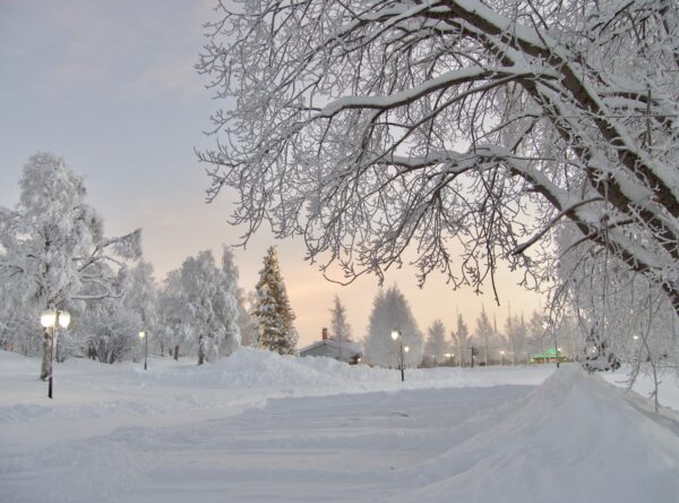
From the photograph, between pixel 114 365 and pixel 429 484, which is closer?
pixel 429 484

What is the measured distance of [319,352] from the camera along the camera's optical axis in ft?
213

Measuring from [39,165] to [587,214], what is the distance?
26.5m

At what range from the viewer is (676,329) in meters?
6.90

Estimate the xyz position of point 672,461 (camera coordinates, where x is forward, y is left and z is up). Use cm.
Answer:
(388, -243, -153)

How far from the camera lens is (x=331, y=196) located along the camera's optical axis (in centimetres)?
656

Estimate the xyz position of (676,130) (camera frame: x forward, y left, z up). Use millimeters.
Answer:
(5020, -3184, 1140)

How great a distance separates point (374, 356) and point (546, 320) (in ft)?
198

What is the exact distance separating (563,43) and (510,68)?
0.53 metres

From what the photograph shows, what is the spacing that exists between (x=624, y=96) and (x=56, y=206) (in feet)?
83.4

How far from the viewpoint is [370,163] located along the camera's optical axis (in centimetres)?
615

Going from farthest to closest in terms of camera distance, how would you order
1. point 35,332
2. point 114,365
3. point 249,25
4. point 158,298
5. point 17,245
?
1. point 158,298
2. point 114,365
3. point 35,332
4. point 17,245
5. point 249,25

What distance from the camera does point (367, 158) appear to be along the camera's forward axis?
22.9 ft

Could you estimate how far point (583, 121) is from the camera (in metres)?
5.56

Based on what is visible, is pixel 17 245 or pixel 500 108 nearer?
pixel 500 108

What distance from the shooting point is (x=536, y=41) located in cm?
535

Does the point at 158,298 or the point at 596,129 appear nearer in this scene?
the point at 596,129

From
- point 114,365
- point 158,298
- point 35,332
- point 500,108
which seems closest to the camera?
point 500,108

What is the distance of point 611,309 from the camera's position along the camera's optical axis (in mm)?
6707

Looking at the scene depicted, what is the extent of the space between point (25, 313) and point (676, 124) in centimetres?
2894

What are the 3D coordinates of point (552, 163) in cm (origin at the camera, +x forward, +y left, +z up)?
(732, -294, 121)

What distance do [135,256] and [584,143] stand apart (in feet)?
86.0

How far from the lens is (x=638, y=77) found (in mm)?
5664
